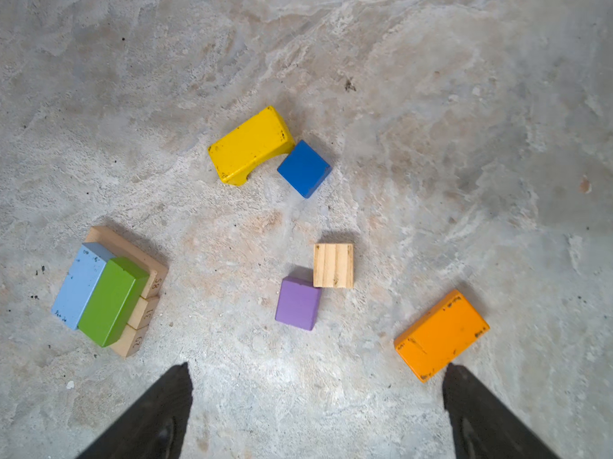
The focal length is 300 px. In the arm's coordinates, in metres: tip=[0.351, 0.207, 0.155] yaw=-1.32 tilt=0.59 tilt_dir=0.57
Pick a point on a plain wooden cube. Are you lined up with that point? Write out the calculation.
Plain wooden cube: at (334, 265)
Spot straight below the gripper: (349, 298)
Error right in the image ~ -0.010 m
Error up in the image ~ 0.024 m
Image right, in the arm's axes = (cos(yaw), sin(yaw)) = (cos(-1.32), sin(-1.32)) = (0.248, -0.969)
Image up, in the arm's axes = (-sin(yaw), cos(yaw)) = (0.969, 0.248)
Move = error right * image right + error up * image up = -0.010 * (0.248, -0.969) + 0.024 * (0.969, 0.248) = (0.021, 0.016) m
New position = tip + move = (0.351, 0.207) + (0.021, 0.016) = (0.372, 0.223) m
Distance to move = sqrt(0.021**2 + 0.016**2) = 0.026 m
Lined up (within 0.02 m)? 0.026 >= 0.02, so no
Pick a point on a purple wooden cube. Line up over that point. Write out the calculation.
Purple wooden cube: at (298, 303)
Spot straight below the gripper: (349, 298)
Error right in the image ~ -0.037 m
Error up in the image ~ -0.002 m
Image right, in the arm's axes = (cos(yaw), sin(yaw)) = (cos(-1.32), sin(-1.32)) = (0.248, -0.969)
Image up, in the arm's axes = (-sin(yaw), cos(yaw)) = (0.969, 0.248)
Move = error right * image right + error up * image up = -0.037 * (0.248, -0.969) + (-0.002) * (0.969, 0.248) = (-0.011, 0.035) m
New position = tip + move = (0.351, 0.207) + (-0.011, 0.035) = (0.340, 0.242) m
Distance to move = sqrt((-0.011)**2 + 0.035**2) = 0.037 m
Lined up before the move (within 0.02 m)? 0.037 >= 0.02, so no
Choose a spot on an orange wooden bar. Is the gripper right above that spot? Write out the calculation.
Orange wooden bar: at (441, 334)
Spot straight below the gripper: (349, 298)
Error right in the image ~ 0.063 m
Error up in the image ~ -0.018 m
Image right, in the arm's axes = (cos(yaw), sin(yaw)) = (cos(-1.32), sin(-1.32)) = (0.248, -0.969)
Image up, in the arm's axes = (-sin(yaw), cos(yaw)) = (0.969, 0.248)
Move = error right * image right + error up * image up = 0.063 * (0.248, -0.969) + (-0.018) * (0.969, 0.248) = (-0.002, -0.066) m
New position = tip + move = (0.351, 0.207) + (-0.002, -0.066) = (0.349, 0.141) m
Distance to move = sqrt((-0.002)**2 + (-0.066)**2) = 0.066 m
Lined up (within 0.02 m)? 0.066 >= 0.02, so no
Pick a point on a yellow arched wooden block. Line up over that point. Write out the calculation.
Yellow arched wooden block: at (248, 144)
Spot straight below the gripper: (349, 298)
Error right in the image ~ -0.070 m
Error up in the image ~ 0.107 m
Image right, in the arm's axes = (cos(yaw), sin(yaw)) = (cos(-1.32), sin(-1.32)) = (0.248, -0.969)
Image up, in the arm's axes = (-sin(yaw), cos(yaw)) = (0.969, 0.248)
Move = error right * image right + error up * image up = -0.070 * (0.248, -0.969) + 0.107 * (0.969, 0.248) = (0.086, 0.094) m
New position = tip + move = (0.351, 0.207) + (0.086, 0.094) = (0.437, 0.301) m
Distance to move = sqrt(0.086**2 + 0.094**2) = 0.127 m
Lined up before the move (within 0.02 m)? 0.127 >= 0.02, so no
